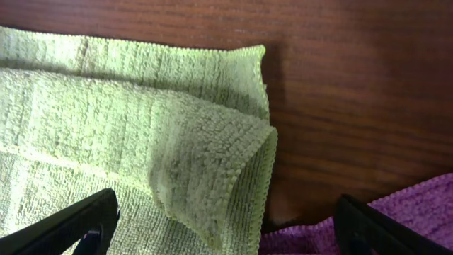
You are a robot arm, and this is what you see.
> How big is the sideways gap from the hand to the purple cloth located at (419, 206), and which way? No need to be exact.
Right: 9 centimetres.
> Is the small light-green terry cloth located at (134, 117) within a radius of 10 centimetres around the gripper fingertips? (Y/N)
Y.
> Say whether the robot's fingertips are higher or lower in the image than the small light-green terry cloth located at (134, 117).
Lower.
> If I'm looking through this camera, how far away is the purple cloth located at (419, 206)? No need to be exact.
Approximately 10 centimetres.
